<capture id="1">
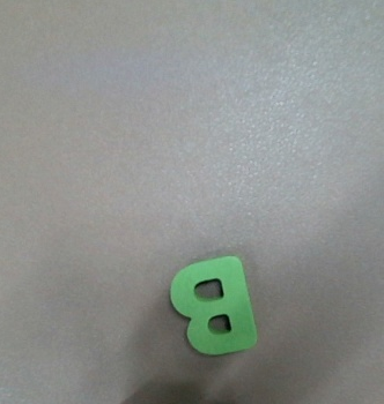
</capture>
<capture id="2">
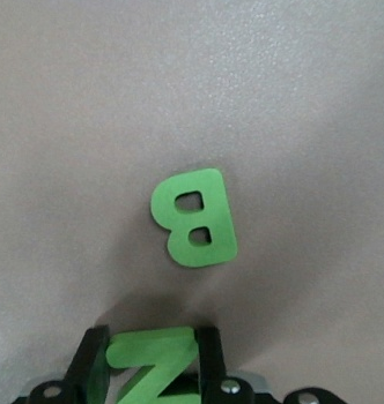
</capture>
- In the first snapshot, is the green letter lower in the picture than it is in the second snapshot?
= yes
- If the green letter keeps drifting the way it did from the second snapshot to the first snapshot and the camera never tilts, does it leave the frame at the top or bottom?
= bottom
